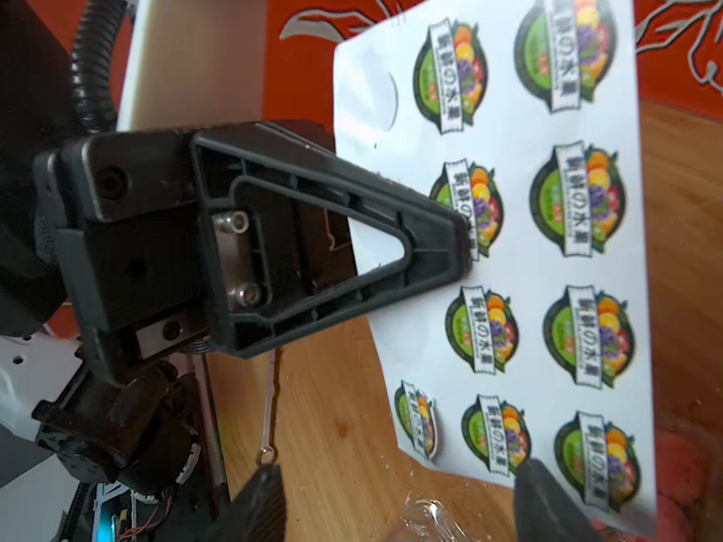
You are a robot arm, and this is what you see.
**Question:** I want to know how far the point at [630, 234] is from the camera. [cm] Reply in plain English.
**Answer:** In camera coordinates, the point at [630, 234] has a depth of 9 cm.

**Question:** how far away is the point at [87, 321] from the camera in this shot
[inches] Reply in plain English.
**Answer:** Measured from the camera, the point at [87, 321] is 6 in away.

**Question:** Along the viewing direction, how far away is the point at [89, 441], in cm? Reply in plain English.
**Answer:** The distance from the camera to the point at [89, 441] is 35 cm.

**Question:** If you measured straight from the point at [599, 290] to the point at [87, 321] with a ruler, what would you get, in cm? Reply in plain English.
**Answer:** The straight-line distance between the point at [599, 290] and the point at [87, 321] is 15 cm.

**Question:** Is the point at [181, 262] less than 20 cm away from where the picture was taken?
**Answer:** Yes.

